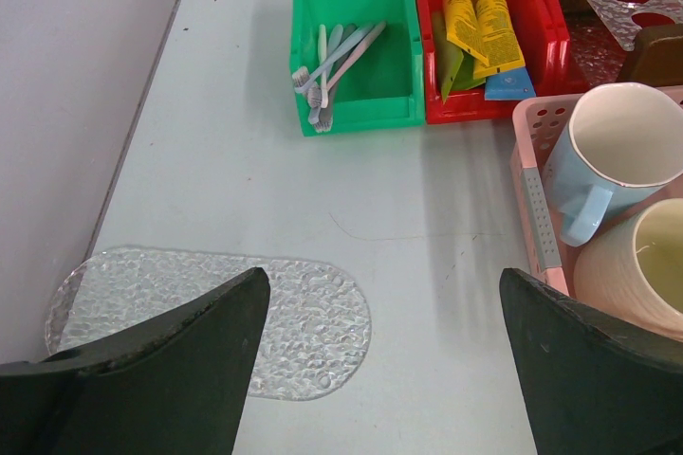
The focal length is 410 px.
side offset from the fingertips to the light blue mug at pixel (x=622, y=151) (centimeters; count right as positive) ... 18.5
claw tip to the white mug at pixel (x=673, y=272) distance (centimeters) ... 31.0
forward gap from fingertips along the gripper's pointing direction to the light blue mug at pixel (x=622, y=151) (centimeters) ... 16.6
